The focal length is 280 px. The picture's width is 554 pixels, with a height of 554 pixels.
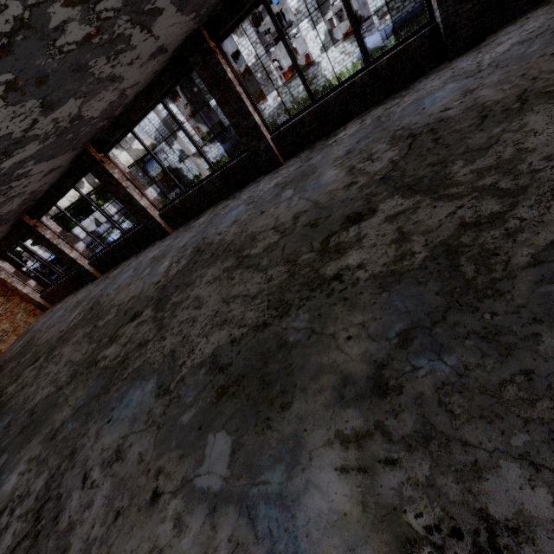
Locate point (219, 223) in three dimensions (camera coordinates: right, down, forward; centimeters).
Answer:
(-139, -129, 669)

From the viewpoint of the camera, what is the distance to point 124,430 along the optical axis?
2971 mm

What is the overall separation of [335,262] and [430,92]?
4.22 meters

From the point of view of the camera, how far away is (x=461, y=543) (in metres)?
1.12

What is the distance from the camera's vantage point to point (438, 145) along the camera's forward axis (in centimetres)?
344

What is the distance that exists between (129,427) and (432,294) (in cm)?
323

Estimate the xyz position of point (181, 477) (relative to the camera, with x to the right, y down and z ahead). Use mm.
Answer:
(-735, 1540, 2129)

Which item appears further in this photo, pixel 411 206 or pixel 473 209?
pixel 411 206

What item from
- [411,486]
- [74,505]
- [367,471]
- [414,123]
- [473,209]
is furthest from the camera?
[414,123]

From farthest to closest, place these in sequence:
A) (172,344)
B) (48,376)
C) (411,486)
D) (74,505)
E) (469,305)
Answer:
(48,376), (172,344), (74,505), (469,305), (411,486)

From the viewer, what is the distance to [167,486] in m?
2.14

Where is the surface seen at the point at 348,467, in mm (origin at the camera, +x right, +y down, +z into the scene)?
(397, 1061, 1539)

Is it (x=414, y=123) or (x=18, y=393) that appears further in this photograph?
(x=18, y=393)

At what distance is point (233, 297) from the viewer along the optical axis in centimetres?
369

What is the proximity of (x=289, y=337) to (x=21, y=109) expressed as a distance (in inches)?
179

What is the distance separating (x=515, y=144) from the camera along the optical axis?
265cm

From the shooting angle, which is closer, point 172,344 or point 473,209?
point 473,209

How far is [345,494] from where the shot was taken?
1.46m

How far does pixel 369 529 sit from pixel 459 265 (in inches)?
68.6

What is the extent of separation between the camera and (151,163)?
2789 centimetres

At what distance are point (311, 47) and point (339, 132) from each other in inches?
786

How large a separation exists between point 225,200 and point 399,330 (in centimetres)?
713

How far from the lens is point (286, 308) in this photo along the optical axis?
287 cm
